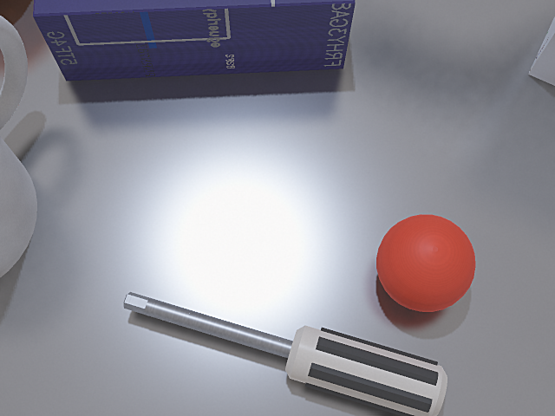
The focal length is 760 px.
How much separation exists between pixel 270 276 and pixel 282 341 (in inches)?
1.46

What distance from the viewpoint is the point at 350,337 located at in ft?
1.08

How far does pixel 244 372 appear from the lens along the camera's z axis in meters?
0.34

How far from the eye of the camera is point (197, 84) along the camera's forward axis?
1.268 feet

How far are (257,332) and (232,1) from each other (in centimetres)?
14.5

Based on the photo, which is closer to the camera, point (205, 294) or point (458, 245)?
point (458, 245)

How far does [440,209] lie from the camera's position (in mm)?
366

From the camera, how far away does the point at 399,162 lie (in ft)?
1.23

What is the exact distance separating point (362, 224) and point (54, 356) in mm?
154

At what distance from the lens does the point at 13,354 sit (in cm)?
34.1

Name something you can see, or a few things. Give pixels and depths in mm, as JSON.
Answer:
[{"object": "screwdriver", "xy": [328, 360], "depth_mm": 317}]

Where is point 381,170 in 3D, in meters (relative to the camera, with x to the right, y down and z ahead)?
(0.051, -0.018, 0.372)

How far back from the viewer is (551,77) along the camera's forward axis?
0.38 m

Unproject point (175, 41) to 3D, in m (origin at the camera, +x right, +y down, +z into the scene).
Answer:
(-0.048, -0.078, 0.356)

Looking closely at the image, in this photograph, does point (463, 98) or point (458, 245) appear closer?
point (458, 245)

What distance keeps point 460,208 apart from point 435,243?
5.7cm

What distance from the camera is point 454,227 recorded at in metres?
0.33
